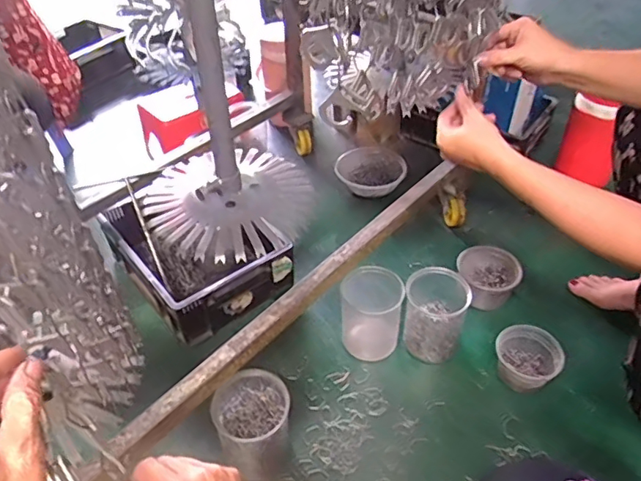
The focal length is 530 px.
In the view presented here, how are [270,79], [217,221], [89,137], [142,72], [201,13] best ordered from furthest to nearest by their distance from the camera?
[89,137] → [270,79] → [142,72] → [217,221] → [201,13]

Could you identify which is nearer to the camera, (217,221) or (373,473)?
(217,221)

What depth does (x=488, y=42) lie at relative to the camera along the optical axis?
67.1 centimetres

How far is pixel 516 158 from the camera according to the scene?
2.111ft

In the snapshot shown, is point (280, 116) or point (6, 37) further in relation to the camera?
point (280, 116)

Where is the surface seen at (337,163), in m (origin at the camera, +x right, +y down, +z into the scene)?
(0.044, -0.199, 1.369)

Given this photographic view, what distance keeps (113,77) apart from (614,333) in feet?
5.83

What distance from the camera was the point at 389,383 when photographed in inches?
34.82

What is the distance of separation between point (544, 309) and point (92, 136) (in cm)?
124.1

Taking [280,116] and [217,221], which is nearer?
[217,221]

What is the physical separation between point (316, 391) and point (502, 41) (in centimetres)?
60.0

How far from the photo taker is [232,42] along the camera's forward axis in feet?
3.12

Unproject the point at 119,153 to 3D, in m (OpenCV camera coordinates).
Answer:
(-0.560, -0.241, 1.475)

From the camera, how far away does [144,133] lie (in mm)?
1381

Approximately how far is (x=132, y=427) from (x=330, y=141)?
3.000ft

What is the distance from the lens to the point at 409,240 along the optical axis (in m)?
1.09

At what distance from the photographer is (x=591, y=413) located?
819 mm

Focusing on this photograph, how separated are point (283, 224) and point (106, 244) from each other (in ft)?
1.28

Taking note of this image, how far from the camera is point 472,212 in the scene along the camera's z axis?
1166 mm

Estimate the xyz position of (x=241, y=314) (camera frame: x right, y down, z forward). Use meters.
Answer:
(-0.150, 0.139, 1.002)

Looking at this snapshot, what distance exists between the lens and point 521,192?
652 mm

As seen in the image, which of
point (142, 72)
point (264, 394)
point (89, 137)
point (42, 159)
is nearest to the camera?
point (42, 159)

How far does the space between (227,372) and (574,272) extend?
795mm
